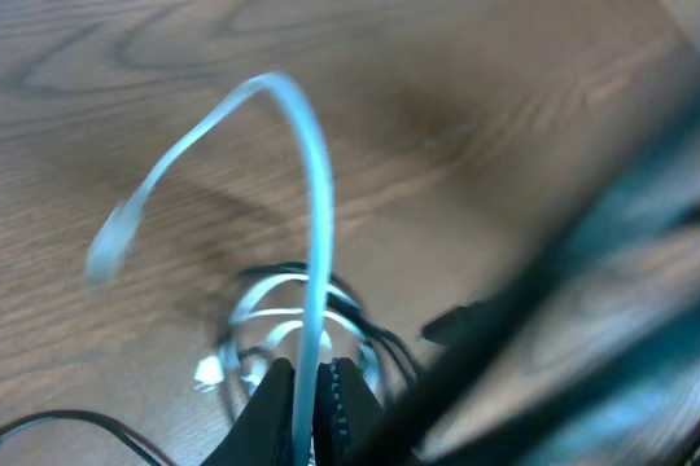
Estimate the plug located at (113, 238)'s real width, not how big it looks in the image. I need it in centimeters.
Approximately 2.8 centimeters
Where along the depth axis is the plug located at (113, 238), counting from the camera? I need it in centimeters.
Approximately 35.7 centimeters
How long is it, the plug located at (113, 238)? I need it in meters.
Approximately 0.074 meters
